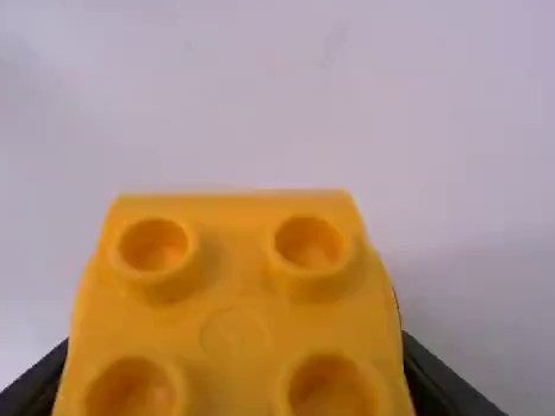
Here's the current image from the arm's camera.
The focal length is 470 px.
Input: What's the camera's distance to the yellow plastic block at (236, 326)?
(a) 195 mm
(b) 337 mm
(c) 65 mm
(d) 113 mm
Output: c
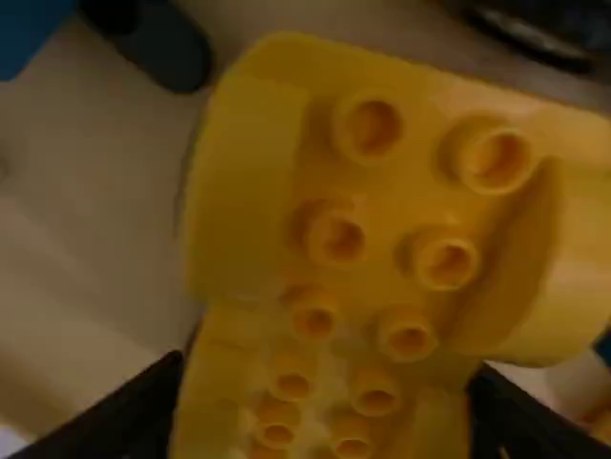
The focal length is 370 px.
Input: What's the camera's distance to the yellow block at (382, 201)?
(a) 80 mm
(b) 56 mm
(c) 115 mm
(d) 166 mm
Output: b
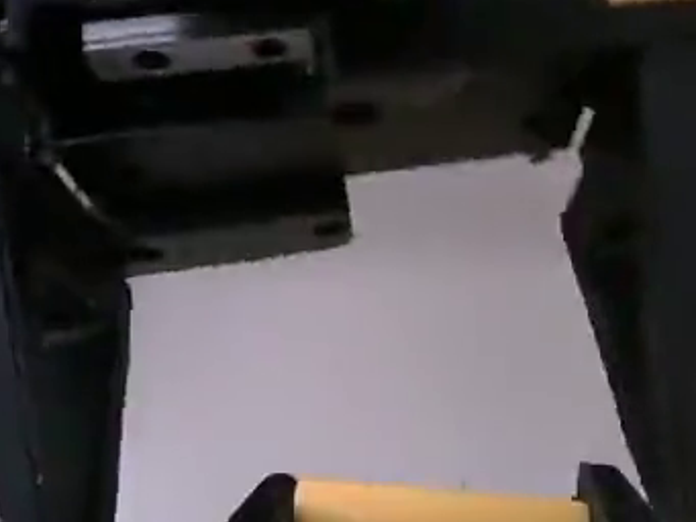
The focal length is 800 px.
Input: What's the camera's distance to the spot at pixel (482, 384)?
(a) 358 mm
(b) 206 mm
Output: a
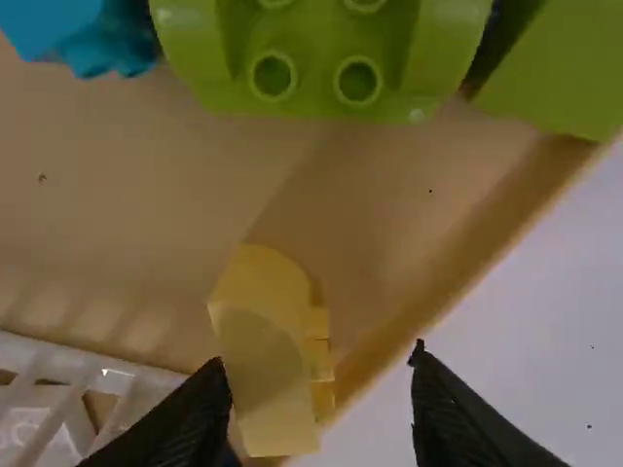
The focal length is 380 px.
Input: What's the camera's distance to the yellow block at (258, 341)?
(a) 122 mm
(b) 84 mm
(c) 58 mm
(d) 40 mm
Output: b
